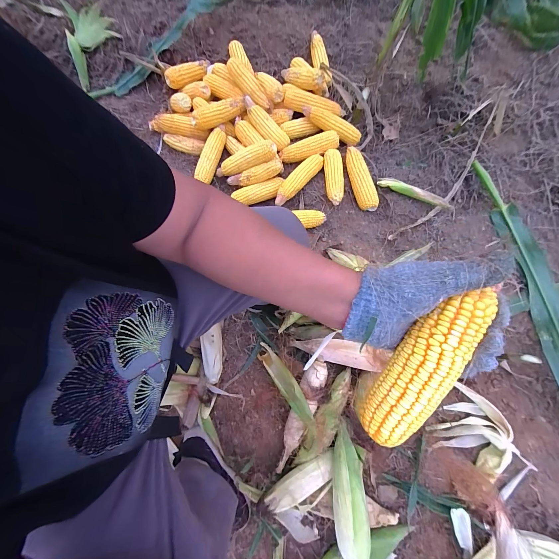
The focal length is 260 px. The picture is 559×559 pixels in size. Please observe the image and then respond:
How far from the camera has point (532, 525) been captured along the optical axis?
0.596 metres

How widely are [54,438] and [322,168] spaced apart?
858 mm

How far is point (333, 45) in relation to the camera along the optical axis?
983mm

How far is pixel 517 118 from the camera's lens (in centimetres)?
85.9

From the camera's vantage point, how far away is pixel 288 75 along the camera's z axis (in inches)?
35.18

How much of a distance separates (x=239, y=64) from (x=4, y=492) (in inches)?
43.01

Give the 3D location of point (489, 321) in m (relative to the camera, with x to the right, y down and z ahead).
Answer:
(0.181, 0.036, 0.222)

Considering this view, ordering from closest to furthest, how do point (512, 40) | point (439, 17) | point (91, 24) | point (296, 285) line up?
point (296, 285)
point (439, 17)
point (512, 40)
point (91, 24)

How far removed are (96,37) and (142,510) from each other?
1.542 metres

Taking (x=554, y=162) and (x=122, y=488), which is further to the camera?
(x=554, y=162)

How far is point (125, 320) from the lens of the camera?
265mm

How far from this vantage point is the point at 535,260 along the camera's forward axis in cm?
72.5

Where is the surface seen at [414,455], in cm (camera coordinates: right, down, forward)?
(33.8, 43.9, 64.4)

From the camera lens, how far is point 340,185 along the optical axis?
79.8 centimetres

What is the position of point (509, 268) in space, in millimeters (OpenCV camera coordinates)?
(665, -32, 744)

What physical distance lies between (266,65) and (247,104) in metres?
0.247

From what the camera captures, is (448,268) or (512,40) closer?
(448,268)

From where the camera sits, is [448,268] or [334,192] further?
[334,192]

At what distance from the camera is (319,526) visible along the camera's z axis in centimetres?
63.3

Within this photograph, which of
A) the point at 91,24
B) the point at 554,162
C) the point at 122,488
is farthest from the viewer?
the point at 91,24

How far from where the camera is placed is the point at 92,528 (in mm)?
292

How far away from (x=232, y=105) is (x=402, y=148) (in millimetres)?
587

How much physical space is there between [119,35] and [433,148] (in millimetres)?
1261
